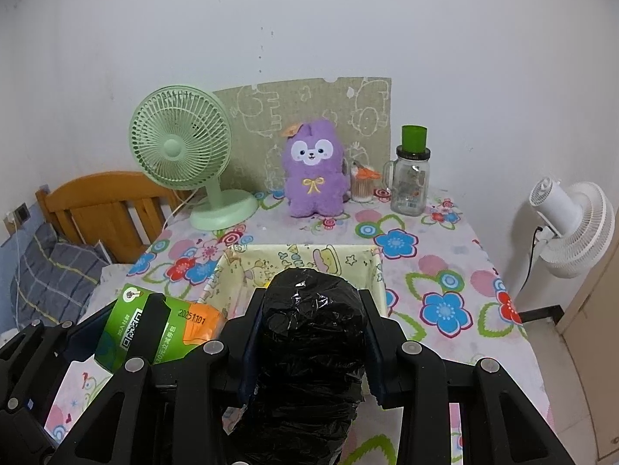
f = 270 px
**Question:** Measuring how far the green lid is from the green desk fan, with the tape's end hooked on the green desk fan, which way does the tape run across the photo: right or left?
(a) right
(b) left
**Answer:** (a)

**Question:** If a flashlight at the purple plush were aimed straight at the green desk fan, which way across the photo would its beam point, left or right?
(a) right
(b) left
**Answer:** (b)

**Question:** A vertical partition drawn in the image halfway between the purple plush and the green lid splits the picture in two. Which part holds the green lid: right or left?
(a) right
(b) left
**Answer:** (a)

